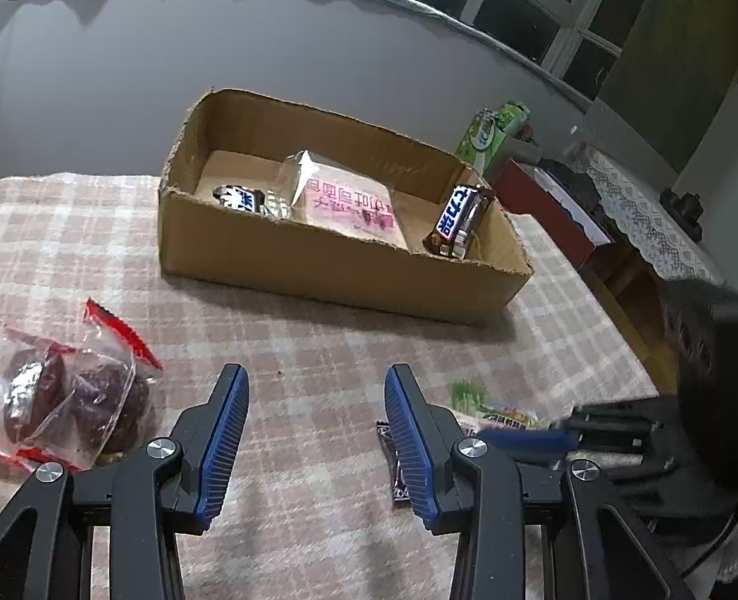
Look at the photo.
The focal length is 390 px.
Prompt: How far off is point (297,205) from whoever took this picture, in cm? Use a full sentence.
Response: From the viewpoint of this photo, point (297,205) is 24.8 cm away.

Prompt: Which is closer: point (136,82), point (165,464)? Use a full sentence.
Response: Of point (136,82) and point (165,464), nearest the camera position is point (165,464).

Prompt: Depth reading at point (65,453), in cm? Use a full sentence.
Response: In camera coordinates, point (65,453) has a depth of 11.1 cm.

